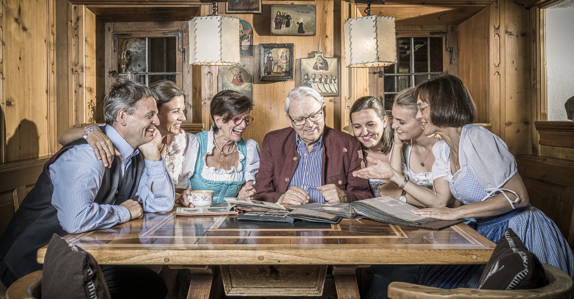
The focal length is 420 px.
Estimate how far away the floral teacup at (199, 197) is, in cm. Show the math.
Endpoints: (188, 197), (213, 197)
Actual span ≈ 13.1 cm
Span in the image = 213 - 188 = 25 px
Depth = focal length × actual span / span in the image = 420 × 13.1 / 25 = 220.1 cm
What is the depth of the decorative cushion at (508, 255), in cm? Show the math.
Endpoints: (478, 283), (547, 283)
Actual span ≈ 17.6 cm
Span in the image = 547 - 478 = 69 px
Depth = focal length × actual span / span in the image = 420 × 17.6 / 69 = 107.1 cm
